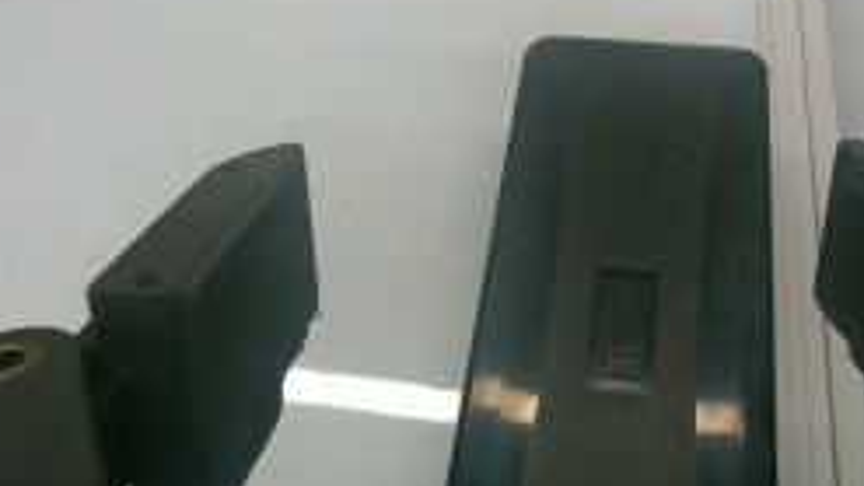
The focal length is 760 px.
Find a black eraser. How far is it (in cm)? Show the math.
Pixel: (631, 340)
Endpoints: (477, 328), (771, 328)
Size in pixels = 771 - 477 = 294 px
Real size ≈ 5.1 cm
Depth = focal length · real size / size in pixels = 760 · 5.1 / 294 = 13.2 cm
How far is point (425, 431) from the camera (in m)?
0.157
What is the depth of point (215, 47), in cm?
21.4
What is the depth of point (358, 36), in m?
0.212
